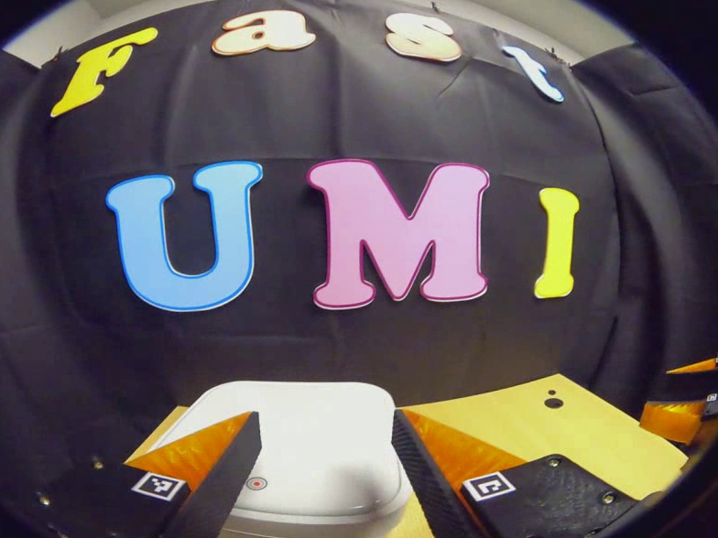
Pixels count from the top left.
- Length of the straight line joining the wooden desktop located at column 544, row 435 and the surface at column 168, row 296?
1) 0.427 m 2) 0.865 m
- 2
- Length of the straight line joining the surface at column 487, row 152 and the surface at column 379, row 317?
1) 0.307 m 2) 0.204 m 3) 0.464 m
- 3
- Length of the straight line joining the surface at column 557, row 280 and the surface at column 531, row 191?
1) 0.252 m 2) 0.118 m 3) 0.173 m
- 1
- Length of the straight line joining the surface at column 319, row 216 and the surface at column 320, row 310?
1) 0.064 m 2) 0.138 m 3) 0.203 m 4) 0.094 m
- 3
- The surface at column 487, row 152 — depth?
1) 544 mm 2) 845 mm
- 1
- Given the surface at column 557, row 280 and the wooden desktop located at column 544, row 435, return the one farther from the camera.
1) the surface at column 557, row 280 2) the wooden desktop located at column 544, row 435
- 1
